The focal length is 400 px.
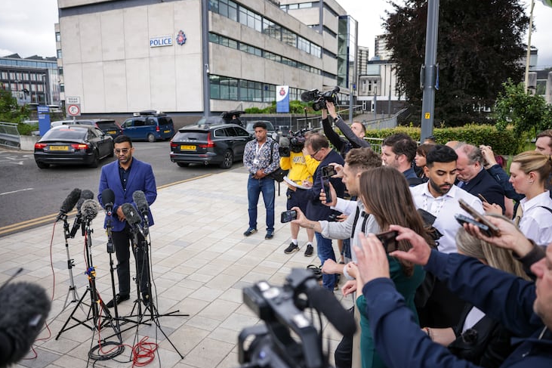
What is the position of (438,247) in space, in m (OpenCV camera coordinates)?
(1.40, 0.55, 3.37)

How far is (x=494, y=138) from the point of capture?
15.6 meters

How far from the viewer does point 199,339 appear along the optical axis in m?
4.05

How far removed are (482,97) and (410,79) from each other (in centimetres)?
338

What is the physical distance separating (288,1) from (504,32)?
48875 millimetres

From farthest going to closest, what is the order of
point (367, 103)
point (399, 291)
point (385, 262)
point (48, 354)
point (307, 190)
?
point (367, 103) > point (307, 190) > point (48, 354) > point (399, 291) > point (385, 262)

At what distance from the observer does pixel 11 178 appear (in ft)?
43.3

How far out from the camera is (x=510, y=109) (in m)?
9.71

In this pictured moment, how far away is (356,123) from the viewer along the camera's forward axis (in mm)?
6730

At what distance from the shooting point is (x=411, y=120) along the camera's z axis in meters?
20.2

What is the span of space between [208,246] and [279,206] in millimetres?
3195

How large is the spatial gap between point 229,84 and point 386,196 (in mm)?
37346

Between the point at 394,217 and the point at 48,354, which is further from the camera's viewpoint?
the point at 48,354

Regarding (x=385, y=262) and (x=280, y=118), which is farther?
(x=280, y=118)

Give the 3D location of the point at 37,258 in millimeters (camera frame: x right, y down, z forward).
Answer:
(-3828, 1189, 6414)

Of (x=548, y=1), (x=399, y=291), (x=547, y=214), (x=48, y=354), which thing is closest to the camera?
(x=399, y=291)

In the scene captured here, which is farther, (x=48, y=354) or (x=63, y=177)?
(x=63, y=177)

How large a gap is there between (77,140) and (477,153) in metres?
14.4

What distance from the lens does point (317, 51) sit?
58707mm

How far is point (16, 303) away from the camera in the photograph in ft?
4.60

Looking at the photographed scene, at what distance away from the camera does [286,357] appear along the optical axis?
1.13 meters

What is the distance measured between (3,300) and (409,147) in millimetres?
4165

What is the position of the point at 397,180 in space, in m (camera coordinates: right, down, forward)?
(0.73, -0.02, 2.37)
